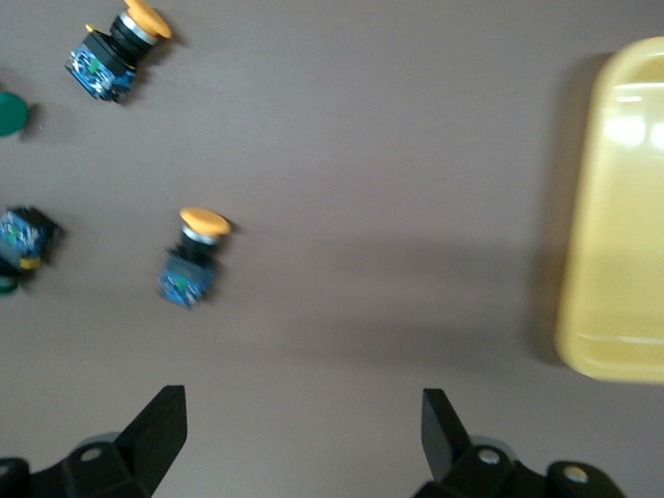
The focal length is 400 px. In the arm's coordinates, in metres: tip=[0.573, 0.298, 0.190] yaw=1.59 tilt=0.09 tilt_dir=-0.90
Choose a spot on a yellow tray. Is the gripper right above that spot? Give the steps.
Yellow tray: at (609, 334)
Where the gripper would land: (336, 280)
Offset right in the image ~ 0.242 m
Offset up in the image ~ -0.050 m
Image right, in the arm's axes = (cos(yaw), sin(yaw)) = (cos(1.59), sin(1.59)) = (-0.019, 1.000)
Image up, in the arm's axes = (-sin(yaw), cos(yaw)) = (-1.000, -0.019)
Move = offset right * image right + offset up * image up = 0.242 * (-0.019, 1.000) + (-0.050) * (-1.000, -0.019) = (0.045, 0.243) m
Goal = tip + move = (0.573, 0.298) + (0.045, 0.243) = (0.618, 0.541) m
Distance to move = sqrt(0.045**2 + 0.243**2) = 0.247 m
Lined up (within 0.02 m)? 0.247 >= 0.02, so no
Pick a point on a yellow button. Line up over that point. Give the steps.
Yellow button: at (209, 223)
Where the gripper would land: (336, 280)
Offset right in the image ~ -0.102 m
Offset up in the image ~ 0.054 m
Image right, in the arm's axes = (cos(yaw), sin(yaw)) = (cos(1.59), sin(1.59)) = (-0.019, 1.000)
Image up, in the arm's axes = (-sin(yaw), cos(yaw)) = (-1.000, -0.019)
Move = offset right * image right + offset up * image up = -0.102 * (-0.019, 1.000) + 0.054 * (-1.000, -0.019) = (-0.052, -0.103) m
Goal = tip + move = (0.573, 0.298) + (-0.052, -0.103) = (0.521, 0.195) m
Distance to move = sqrt((-0.052)**2 + (-0.103)**2) = 0.115 m
Lined up before moving (within 0.02 m)? 0.115 >= 0.02, so no
